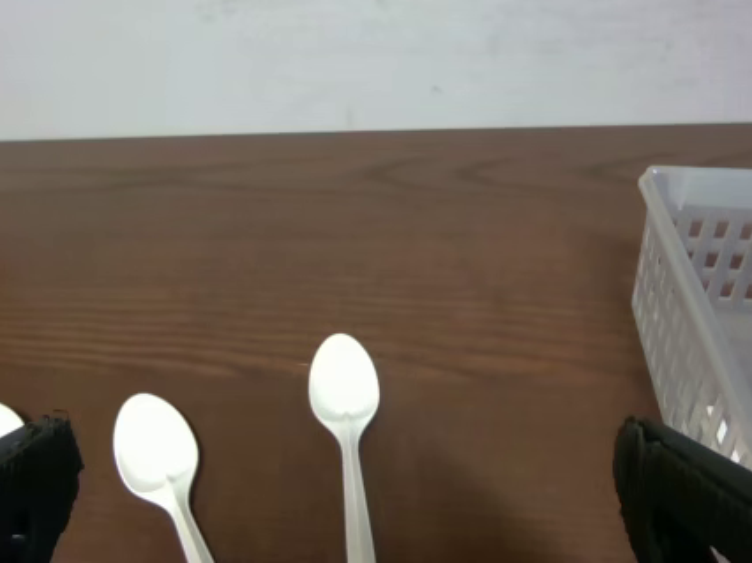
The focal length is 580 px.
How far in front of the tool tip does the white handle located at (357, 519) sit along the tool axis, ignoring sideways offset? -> 4 in
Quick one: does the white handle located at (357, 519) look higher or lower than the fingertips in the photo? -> lower
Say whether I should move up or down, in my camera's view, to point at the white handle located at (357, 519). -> down
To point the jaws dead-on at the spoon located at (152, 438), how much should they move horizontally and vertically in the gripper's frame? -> 4 in to the left, then 6 in down
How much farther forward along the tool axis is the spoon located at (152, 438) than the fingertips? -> 6 in
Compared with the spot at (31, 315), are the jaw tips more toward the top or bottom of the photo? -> bottom
